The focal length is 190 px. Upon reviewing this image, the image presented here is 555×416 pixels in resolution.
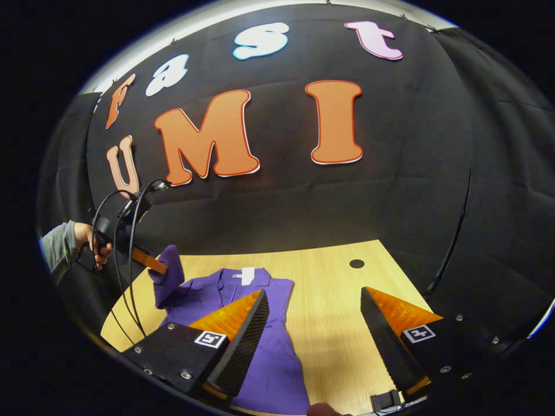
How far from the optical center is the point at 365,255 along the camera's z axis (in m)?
0.623

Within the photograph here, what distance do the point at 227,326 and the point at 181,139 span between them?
0.589 meters

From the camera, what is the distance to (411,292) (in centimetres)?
38.0

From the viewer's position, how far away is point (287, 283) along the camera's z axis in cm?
54.3

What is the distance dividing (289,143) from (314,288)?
0.490 meters

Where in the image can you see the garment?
(272,357)

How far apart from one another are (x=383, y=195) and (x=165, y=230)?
90.5cm

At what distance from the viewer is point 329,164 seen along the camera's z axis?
524 millimetres

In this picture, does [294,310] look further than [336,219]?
No

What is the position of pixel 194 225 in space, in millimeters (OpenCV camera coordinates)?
(-338, 74, 697)

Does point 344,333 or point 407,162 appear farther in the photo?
point 407,162

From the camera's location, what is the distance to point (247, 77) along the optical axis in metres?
0.393

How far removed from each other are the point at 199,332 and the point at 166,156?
2.063ft

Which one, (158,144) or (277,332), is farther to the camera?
(158,144)

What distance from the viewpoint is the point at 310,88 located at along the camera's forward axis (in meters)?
0.400

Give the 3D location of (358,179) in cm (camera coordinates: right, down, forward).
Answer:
(25.5, -10.6, 54.5)

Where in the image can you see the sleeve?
(169,277)

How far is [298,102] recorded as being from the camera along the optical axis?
0.428 meters

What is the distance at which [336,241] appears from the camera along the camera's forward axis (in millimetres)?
711
